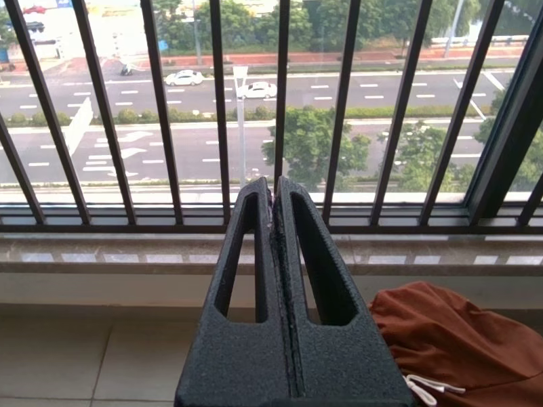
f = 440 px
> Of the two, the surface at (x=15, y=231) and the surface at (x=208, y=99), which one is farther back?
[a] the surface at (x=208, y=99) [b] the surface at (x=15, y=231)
b
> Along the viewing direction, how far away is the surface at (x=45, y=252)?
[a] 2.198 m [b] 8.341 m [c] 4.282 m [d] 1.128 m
d
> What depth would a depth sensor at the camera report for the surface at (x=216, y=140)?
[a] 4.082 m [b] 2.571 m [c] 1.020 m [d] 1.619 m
c
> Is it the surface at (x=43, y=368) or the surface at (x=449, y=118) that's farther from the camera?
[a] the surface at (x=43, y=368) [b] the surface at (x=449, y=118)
a
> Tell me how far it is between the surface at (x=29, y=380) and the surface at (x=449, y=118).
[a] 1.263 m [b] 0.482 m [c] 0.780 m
a
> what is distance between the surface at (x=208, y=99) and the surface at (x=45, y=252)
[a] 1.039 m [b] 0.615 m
b
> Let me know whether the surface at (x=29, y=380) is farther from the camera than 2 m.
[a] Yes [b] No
b
